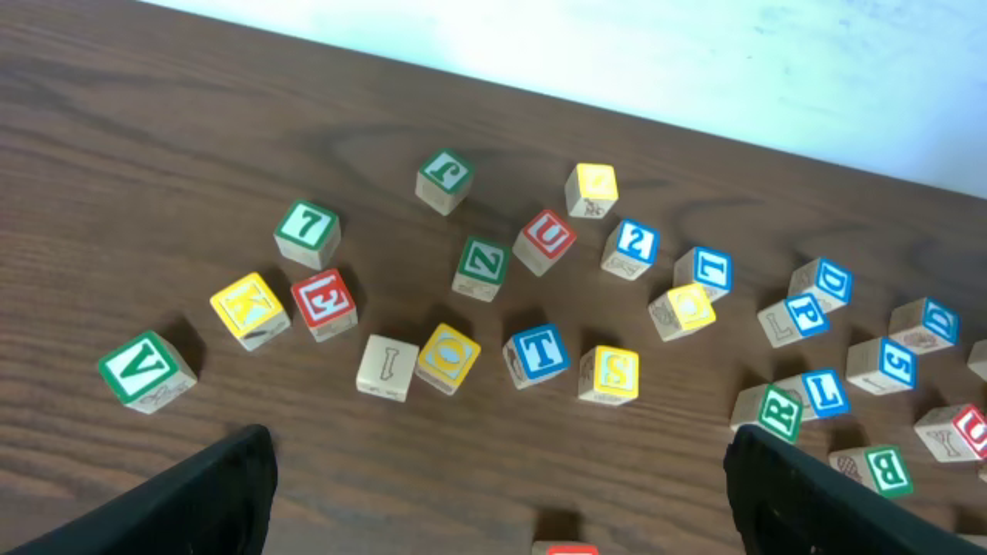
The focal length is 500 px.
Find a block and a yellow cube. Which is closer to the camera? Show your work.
Block: pixel (148, 376), depth ≈ 26.2 cm
Yellow cube: pixel (448, 356), depth ≈ 30.0 cm
Comparison: 26.2 < 30.0
Answer: block
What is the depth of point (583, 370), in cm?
33.5
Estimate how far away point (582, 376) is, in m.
0.336
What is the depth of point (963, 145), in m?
0.453
